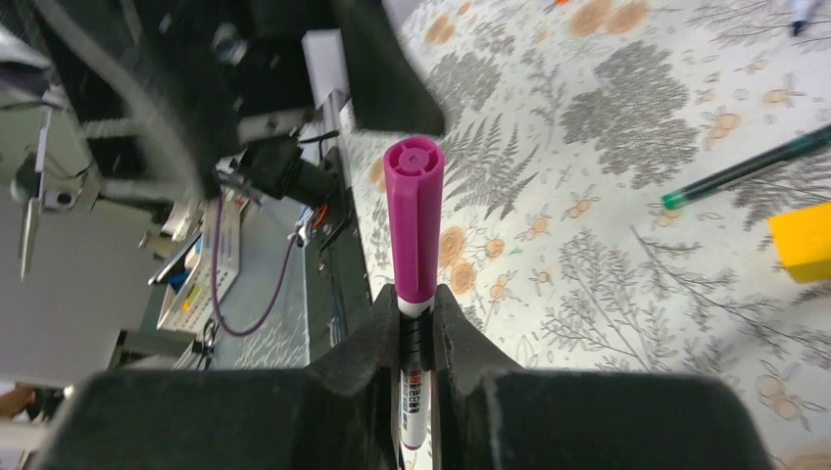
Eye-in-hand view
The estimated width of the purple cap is 1 centimeter.
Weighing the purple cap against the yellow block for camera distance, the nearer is the purple cap.
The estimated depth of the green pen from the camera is 21 centimeters.
